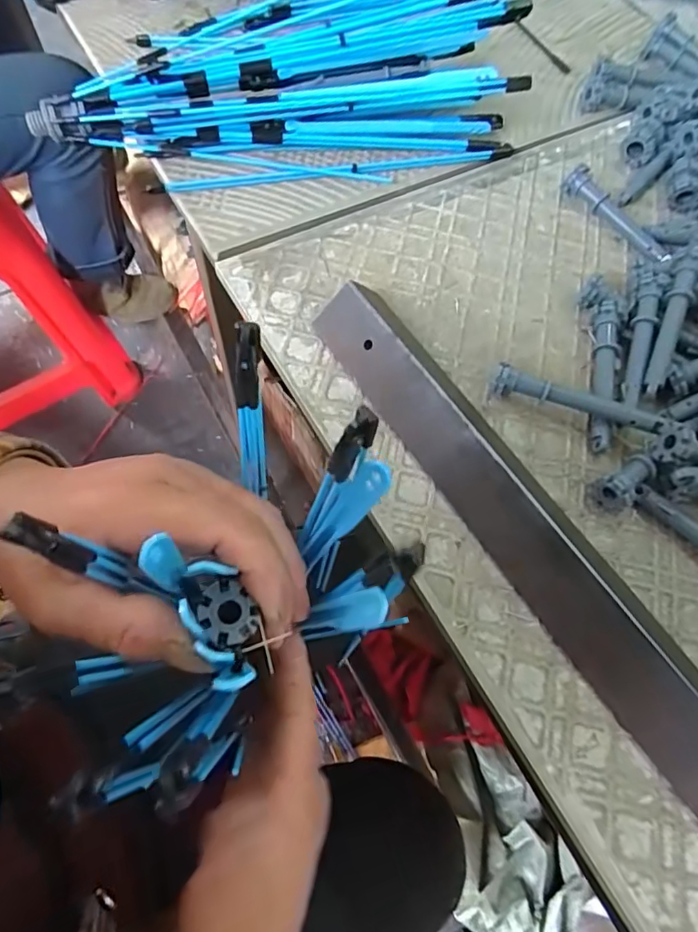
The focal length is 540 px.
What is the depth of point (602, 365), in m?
0.310
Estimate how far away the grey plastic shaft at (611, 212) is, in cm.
37.5
